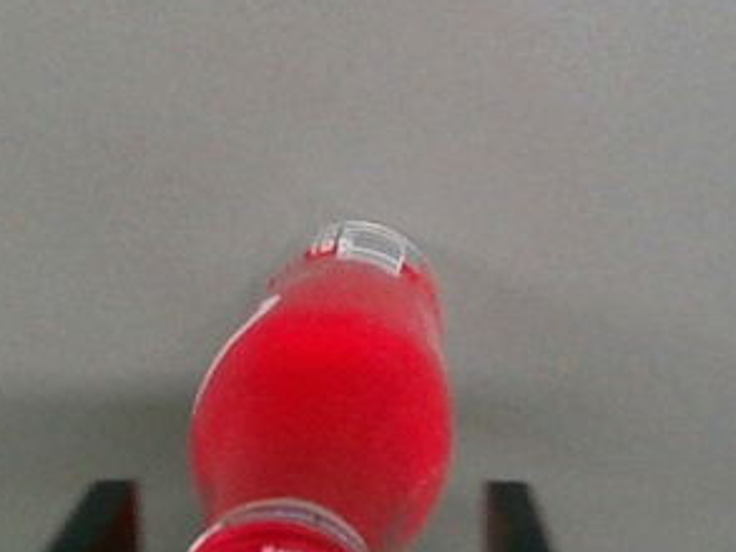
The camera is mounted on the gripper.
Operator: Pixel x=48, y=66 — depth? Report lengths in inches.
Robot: around 11.1 inches
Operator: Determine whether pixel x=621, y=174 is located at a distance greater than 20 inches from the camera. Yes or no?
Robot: no
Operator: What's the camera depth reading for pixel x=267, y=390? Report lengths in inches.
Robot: around 6.1 inches
